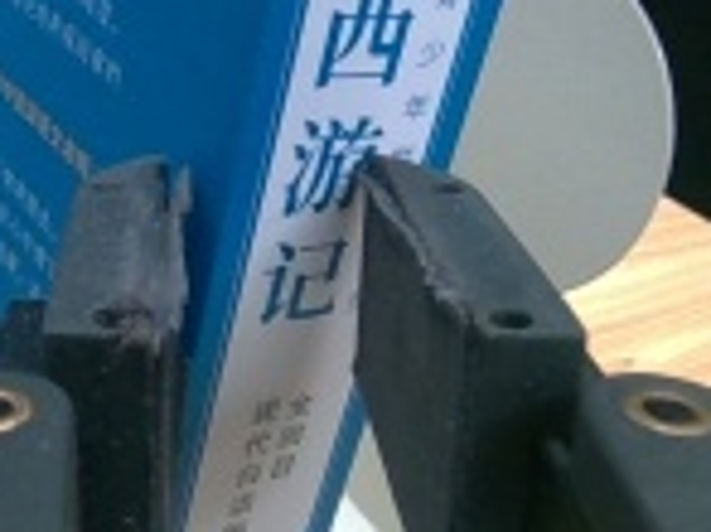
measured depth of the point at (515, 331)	3 in
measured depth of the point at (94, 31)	4 in
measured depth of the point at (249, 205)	3 in
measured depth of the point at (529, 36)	9 in
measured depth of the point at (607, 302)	18 in
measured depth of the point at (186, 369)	4 in
